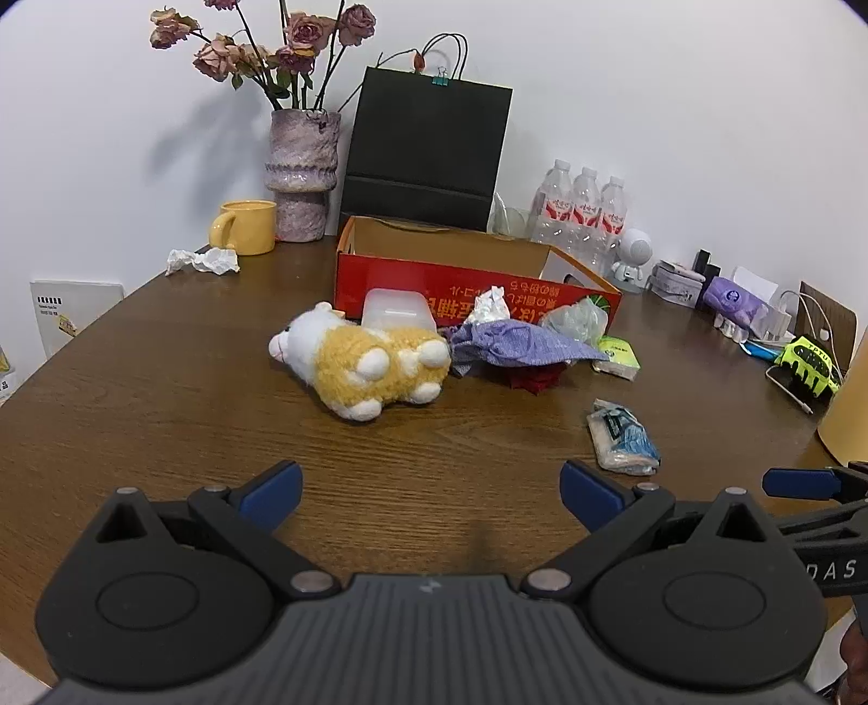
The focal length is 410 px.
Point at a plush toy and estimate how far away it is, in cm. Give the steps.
Position in the image: (357, 368)
Edges: (342, 417), (366, 328)
Apparent span = sqrt((366 - 342)^2 + (417 - 328)^2) = 92 px
Real span ≈ 6.1 cm
Distance = focal length * real span / apparent span = 410 * 6.1 / 92 = 27.2 cm
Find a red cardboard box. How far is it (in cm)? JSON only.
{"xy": [390, 245], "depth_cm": 61.2}
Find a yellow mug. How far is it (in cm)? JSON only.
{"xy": [242, 229], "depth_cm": 55.5}
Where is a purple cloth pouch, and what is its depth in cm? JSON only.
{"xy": [733, 302], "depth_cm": 65.2}
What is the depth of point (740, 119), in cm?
65.3
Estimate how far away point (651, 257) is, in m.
0.839
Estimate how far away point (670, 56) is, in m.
0.592
